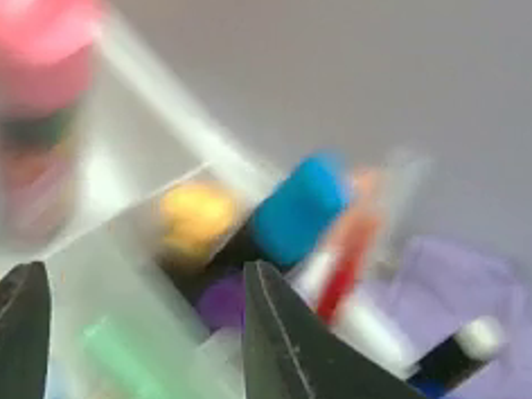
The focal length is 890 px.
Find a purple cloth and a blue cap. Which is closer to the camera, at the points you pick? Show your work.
Purple cloth: at (447, 285), depth ≈ 63.0 cm
Blue cap: at (300, 208), depth ≈ 31.0 cm
Depths: 31.0 < 63.0
Closer: blue cap
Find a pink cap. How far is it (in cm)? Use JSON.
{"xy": [34, 21], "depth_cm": 29.7}
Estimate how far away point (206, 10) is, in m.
0.67
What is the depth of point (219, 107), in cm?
72.1
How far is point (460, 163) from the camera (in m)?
0.61
